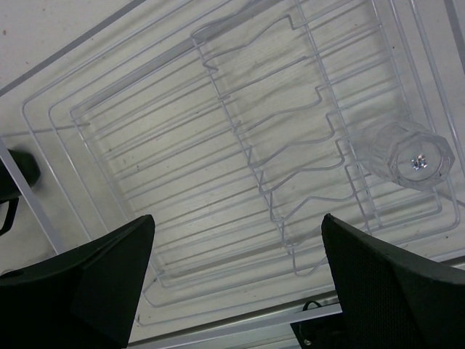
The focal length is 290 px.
Query: Suppose a hand presses on the camera-view right side of the black handled mug at x=10, y=194 and shoves it sideways; will the black handled mug at x=10, y=194 go toward the gripper or away from the gripper?
Result: away from the gripper
Query: Assuming x increases rightward, does the black handled mug at x=10, y=194 have a smaller x-coordinate than the image's centre pixel?
Result: yes
